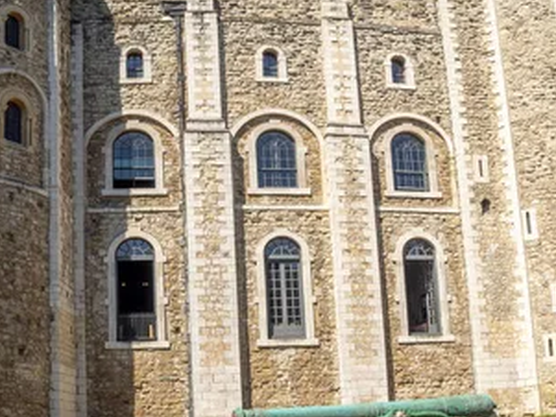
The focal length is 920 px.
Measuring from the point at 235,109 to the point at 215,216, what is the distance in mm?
3621

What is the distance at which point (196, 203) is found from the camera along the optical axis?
26618 mm

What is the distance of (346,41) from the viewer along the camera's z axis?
2936 centimetres

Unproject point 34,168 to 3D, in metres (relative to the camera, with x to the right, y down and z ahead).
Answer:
(-6.57, -1.07, 24.22)

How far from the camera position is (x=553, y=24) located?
30676 millimetres

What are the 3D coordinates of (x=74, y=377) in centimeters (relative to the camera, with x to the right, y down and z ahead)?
(-554, 461, 2470)

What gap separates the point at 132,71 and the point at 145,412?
1021 cm

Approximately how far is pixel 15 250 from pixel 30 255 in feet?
1.69

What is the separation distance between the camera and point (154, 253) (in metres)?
26.5

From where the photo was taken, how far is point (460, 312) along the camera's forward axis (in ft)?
94.5

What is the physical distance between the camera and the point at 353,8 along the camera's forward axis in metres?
30.2

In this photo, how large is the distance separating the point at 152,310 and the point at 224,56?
8.24 metres

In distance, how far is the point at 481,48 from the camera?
31122 mm

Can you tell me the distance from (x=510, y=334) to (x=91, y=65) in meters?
15.3

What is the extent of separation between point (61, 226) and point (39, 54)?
4.90 metres

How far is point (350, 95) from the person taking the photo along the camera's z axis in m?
29.0

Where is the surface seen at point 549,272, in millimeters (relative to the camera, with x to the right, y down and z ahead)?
(8274, 1940, 28965)

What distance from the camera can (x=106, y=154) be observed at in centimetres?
2696
